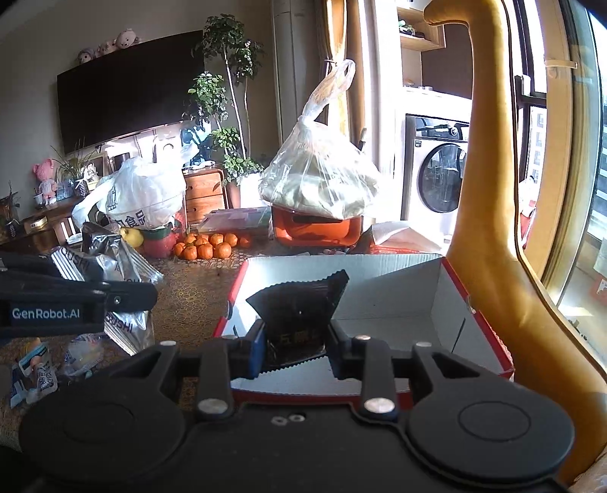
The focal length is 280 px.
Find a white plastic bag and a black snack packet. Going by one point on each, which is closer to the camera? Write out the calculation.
White plastic bag: at (317, 175), depth: about 50.6 cm
Black snack packet: at (296, 312), depth: about 12.5 cm
Comparison: 12.5 < 50.6
Closer: black snack packet
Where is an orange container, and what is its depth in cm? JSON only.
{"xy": [294, 230], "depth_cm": 58.7}
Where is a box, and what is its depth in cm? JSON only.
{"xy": [403, 300], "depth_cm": 39.4}
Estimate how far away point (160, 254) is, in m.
0.622
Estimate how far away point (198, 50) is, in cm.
139.7
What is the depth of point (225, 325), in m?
0.271
